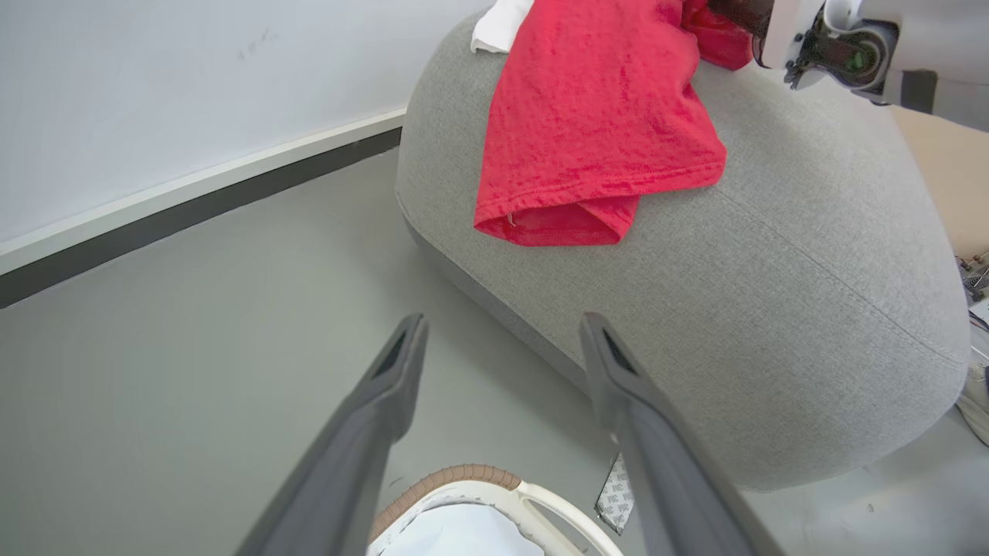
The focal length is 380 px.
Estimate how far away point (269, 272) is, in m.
0.48
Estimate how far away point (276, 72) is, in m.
0.46
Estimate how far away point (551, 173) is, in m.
0.29
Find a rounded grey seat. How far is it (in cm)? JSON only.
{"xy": [811, 308], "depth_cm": 26.9}
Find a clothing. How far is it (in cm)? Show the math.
Pixel: (594, 131)
Edge pixels: (490, 105), (717, 137)
Size in pixels = sqrt((717 - 490)^2 + (137 - 105)^2) = 229 px
True size: about 17.6 cm
Distance = focal length * true size / size in pixels = 380 * 17.6 / 229 = 29.2 cm
